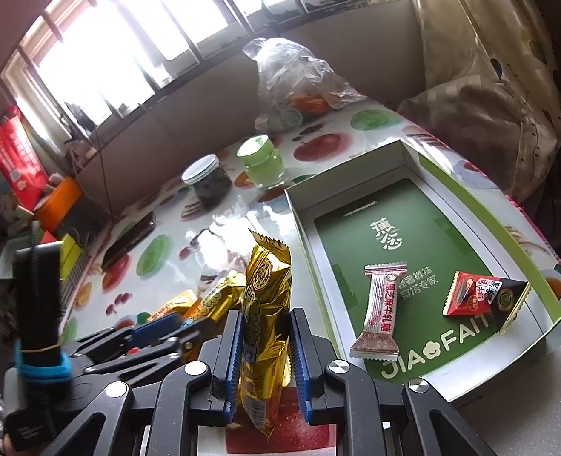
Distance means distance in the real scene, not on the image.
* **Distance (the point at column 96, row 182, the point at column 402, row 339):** 84.0 centimetres.
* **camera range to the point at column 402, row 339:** 15.6 centimetres.
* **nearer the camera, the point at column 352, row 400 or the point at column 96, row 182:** The point at column 352, row 400.
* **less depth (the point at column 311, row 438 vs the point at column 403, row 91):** The point at column 311, row 438.
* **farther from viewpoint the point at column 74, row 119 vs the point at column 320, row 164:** The point at column 74, row 119.
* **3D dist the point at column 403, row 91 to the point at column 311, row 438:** 73.5 centimetres.
